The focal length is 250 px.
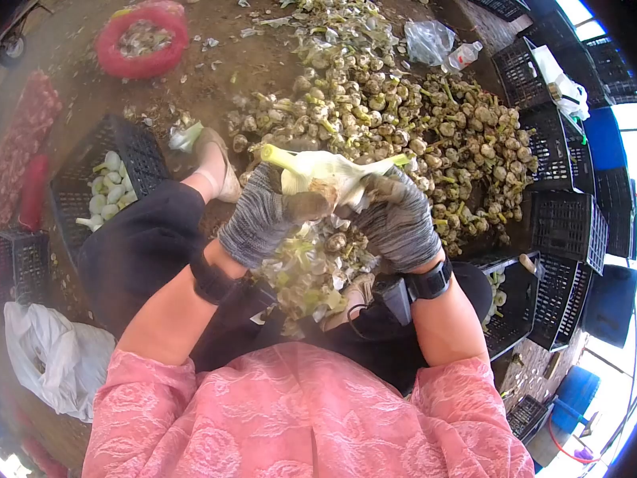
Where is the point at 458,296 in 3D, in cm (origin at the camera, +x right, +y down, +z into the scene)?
(16.9, 6.6, 25.4)

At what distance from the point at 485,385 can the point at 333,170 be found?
29.6cm

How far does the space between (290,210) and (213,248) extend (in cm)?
9.1

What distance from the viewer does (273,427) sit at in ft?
0.555

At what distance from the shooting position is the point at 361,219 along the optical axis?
261 millimetres

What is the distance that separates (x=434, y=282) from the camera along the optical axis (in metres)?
0.242

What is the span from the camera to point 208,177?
1.554 ft

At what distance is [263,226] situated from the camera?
21.5cm

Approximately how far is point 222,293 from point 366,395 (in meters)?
0.192

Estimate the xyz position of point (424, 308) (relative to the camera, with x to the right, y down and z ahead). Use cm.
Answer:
(12.5, 8.0, 26.1)

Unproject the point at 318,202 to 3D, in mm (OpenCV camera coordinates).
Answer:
(0, -29, 192)

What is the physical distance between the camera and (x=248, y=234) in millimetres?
217

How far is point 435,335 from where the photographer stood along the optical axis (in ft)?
0.868

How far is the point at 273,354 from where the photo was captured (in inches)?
11.36

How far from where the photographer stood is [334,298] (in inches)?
21.94

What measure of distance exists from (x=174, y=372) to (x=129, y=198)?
475mm
